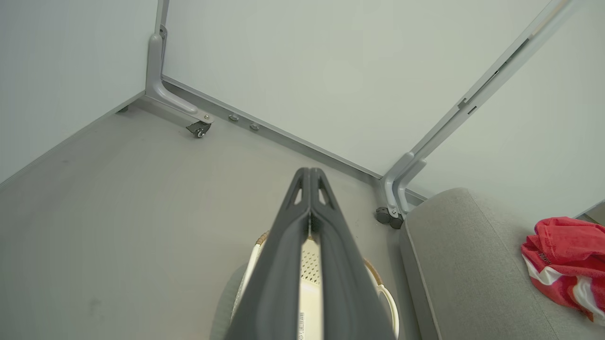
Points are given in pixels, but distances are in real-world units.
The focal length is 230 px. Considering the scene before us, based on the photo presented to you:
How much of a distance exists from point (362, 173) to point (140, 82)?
903mm

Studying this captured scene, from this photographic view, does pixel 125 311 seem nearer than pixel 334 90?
Yes

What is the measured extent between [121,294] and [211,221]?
225 millimetres

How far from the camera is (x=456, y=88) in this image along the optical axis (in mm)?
751

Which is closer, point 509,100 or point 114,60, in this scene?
point 114,60

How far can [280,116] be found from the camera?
2.793 feet

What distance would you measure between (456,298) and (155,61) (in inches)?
37.99

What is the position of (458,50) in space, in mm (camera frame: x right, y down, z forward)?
(468, -340, 680)

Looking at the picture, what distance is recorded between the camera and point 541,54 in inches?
26.00

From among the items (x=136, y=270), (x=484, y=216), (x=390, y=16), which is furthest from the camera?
(x=390, y=16)

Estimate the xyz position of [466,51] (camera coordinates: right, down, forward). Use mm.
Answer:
(493, -337, 680)

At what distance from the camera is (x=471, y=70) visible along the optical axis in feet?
2.34

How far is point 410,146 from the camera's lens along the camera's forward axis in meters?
0.90

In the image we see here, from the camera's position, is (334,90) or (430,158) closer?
(334,90)

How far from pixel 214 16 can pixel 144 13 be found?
194 millimetres

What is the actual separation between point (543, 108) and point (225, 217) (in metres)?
1.10

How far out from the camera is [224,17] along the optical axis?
25.97 inches

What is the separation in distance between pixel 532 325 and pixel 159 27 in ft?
3.47

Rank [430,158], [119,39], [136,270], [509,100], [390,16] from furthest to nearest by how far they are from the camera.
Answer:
[430,158], [509,100], [390,16], [119,39], [136,270]

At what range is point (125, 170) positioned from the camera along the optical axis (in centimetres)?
57.0

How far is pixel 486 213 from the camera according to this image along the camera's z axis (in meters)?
0.58

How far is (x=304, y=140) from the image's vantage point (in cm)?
90.8

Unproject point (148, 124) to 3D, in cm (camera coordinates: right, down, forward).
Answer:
(-47.4, -11.8, 70.4)
